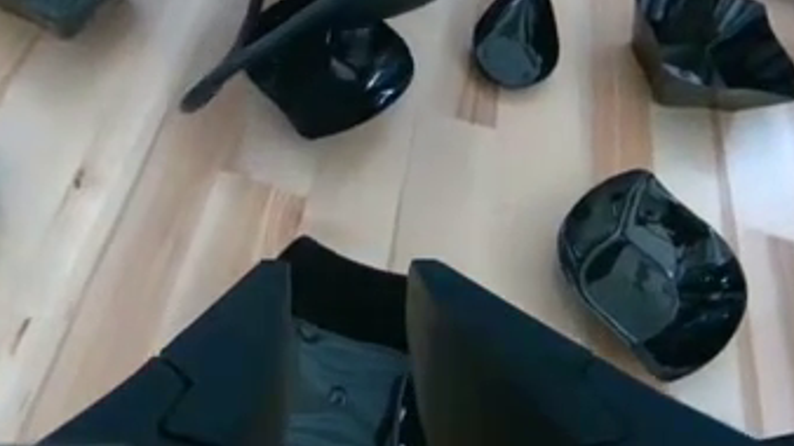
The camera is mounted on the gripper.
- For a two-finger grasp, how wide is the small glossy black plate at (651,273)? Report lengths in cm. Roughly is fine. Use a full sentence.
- To fit around the small glossy black plate at (651,273), the fingers should spread 8 cm.
